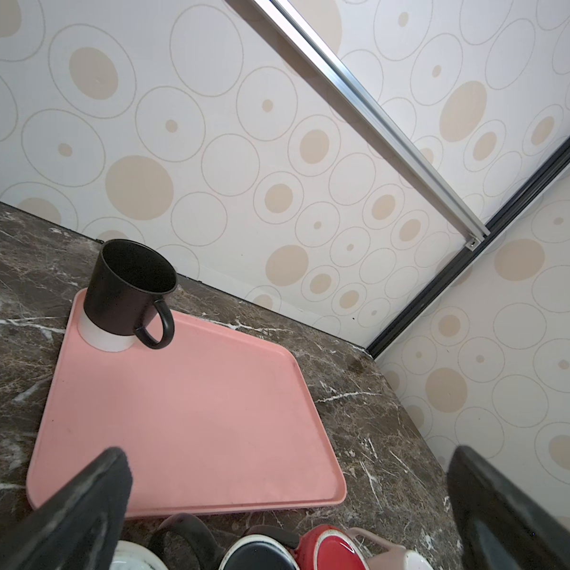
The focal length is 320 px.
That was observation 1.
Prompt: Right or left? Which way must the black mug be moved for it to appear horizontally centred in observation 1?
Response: right

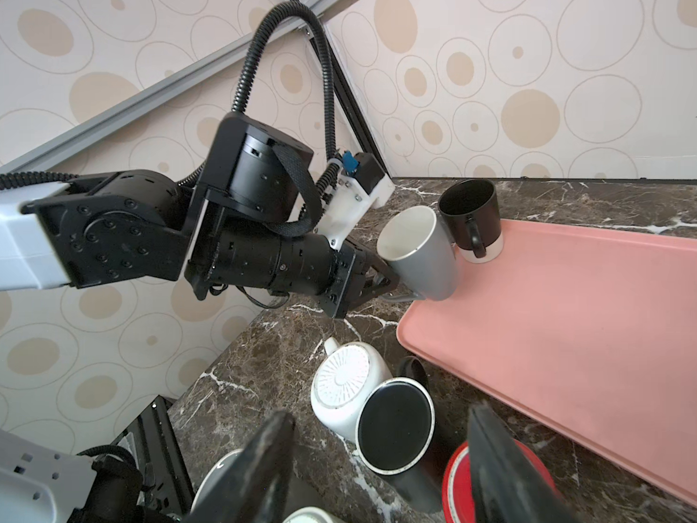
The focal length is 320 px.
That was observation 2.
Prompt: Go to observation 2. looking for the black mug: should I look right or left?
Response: right

